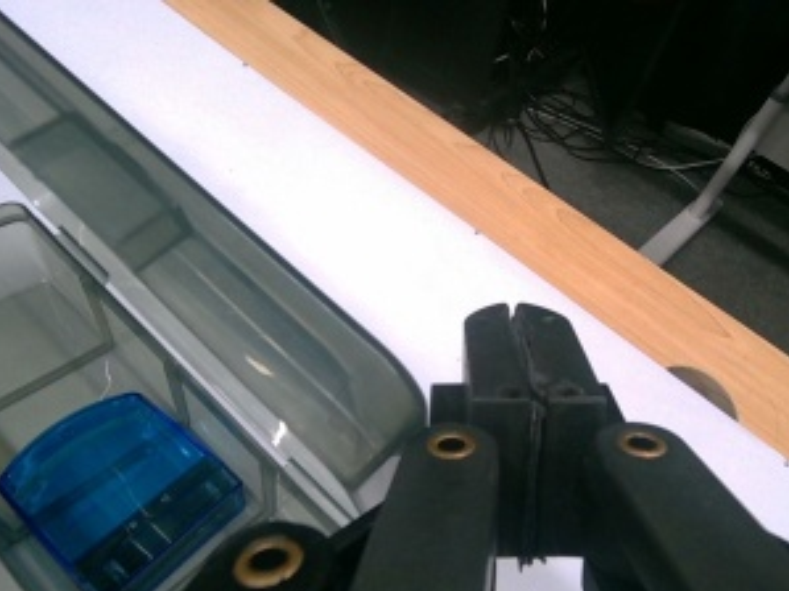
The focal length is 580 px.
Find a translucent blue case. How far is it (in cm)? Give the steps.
Location: (120, 499)
Endpoints: (60, 422), (186, 564)
Size in pixels = √((186 - 60)² + (564 - 422)²) = 190 px
Real size ≈ 6.4 cm
Depth = focal length · real size / size in pixels = 580 · 6.4 / 190 = 19.5 cm
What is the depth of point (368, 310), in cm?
27.7
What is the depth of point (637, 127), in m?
1.842
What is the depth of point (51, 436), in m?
0.185
